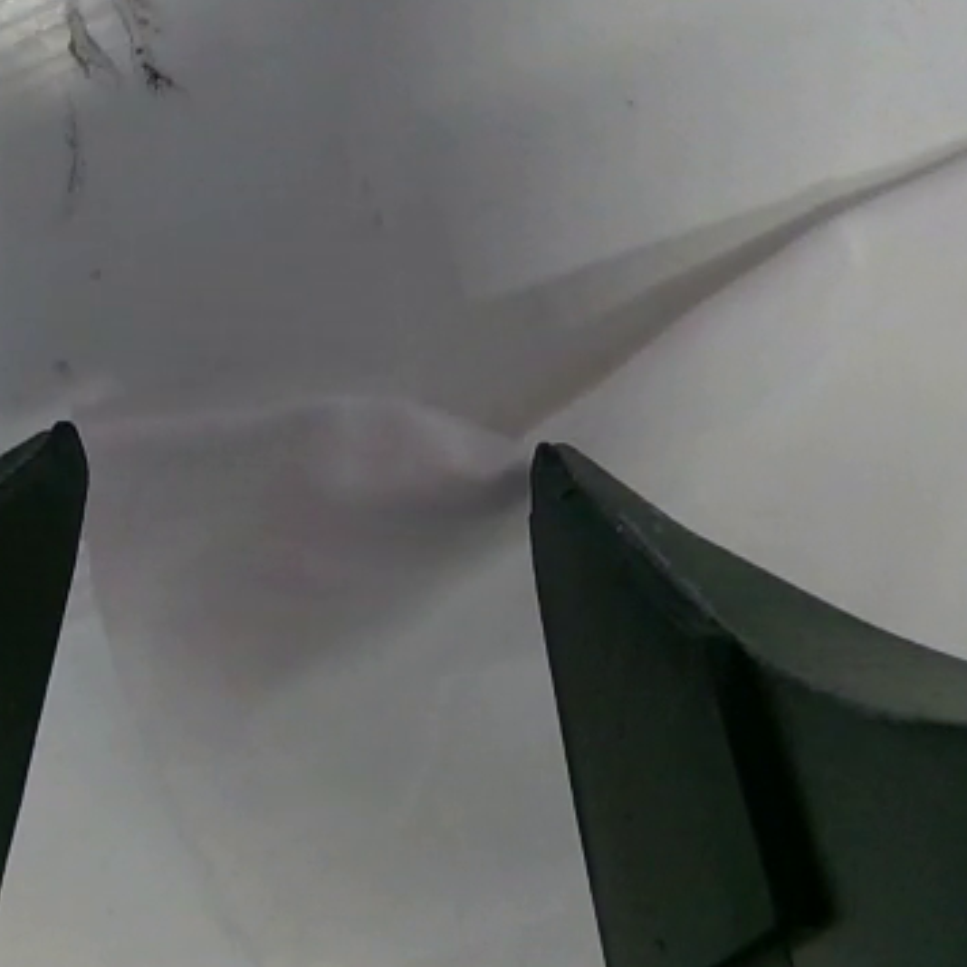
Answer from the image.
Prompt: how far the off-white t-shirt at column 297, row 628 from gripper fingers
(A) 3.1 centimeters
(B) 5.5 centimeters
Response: B

